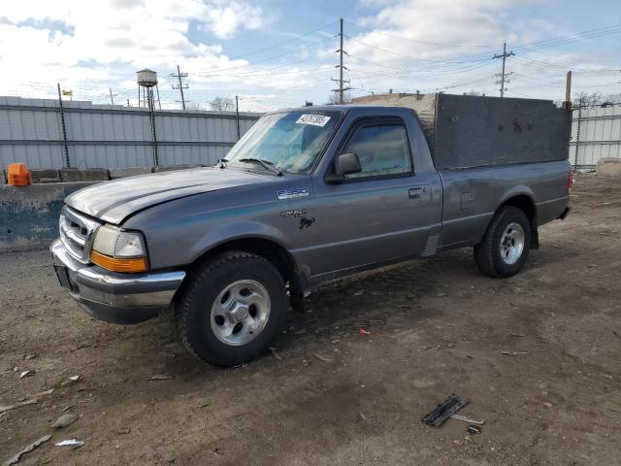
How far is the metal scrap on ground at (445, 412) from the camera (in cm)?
300.8
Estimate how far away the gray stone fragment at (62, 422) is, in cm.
292.8
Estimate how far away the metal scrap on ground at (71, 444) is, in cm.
271.3
